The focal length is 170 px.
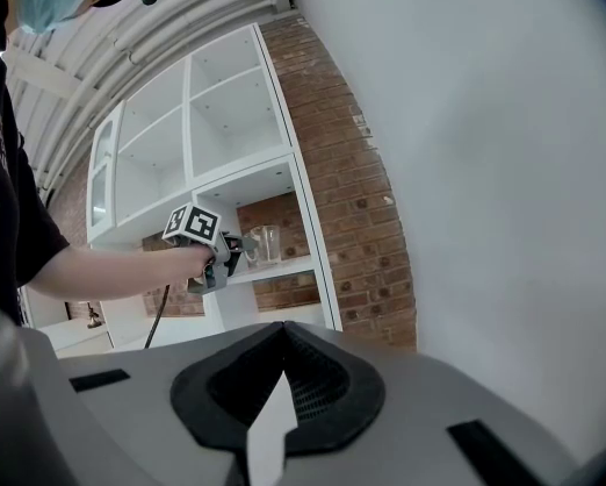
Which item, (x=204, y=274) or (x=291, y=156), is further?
(x=291, y=156)

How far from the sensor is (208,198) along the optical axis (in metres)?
0.452

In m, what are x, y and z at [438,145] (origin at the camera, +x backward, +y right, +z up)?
(-0.329, 0.322, 0.220)

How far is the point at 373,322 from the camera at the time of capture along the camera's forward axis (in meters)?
0.668

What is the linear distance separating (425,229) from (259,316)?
645 mm

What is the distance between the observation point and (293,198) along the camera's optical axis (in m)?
0.685

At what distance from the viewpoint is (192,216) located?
0.866 feet

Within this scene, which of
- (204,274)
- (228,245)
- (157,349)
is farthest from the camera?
(228,245)

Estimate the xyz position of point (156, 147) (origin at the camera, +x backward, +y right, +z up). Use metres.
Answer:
(-0.528, -0.610, 0.404)

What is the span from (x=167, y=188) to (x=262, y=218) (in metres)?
0.508

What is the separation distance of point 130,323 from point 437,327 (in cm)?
133.8

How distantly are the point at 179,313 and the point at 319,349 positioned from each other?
1017mm

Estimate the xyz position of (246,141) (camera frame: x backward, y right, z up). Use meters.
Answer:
(-0.628, -0.224, 0.417)

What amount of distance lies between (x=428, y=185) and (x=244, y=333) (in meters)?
0.541

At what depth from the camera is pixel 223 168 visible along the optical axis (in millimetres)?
390

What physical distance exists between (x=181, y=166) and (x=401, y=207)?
964 millimetres

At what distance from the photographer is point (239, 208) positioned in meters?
0.709

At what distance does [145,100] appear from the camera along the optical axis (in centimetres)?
49.6

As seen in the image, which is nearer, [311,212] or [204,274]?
[204,274]

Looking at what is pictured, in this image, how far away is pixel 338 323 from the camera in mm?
371

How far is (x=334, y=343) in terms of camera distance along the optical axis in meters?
0.081

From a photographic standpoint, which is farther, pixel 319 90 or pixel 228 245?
pixel 319 90

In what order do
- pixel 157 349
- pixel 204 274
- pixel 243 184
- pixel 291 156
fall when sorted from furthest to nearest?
pixel 243 184, pixel 291 156, pixel 204 274, pixel 157 349
